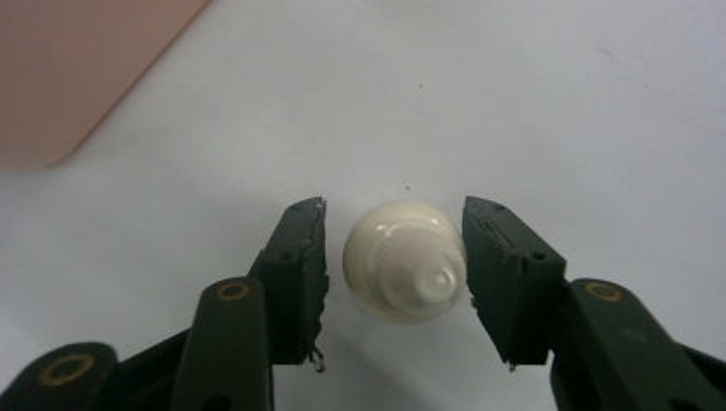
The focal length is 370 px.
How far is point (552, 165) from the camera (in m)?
0.145
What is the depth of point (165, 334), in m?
0.139
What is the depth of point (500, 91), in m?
0.146
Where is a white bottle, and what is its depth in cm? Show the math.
Location: (404, 254)
Edges: (404, 202), (404, 322)
Size in the image = 322 - 202 = 120 px
Real size ~ 2.8 cm
Distance from the camera = focal length * real size / size in the image = 370 * 2.8 / 120 = 8.6 cm
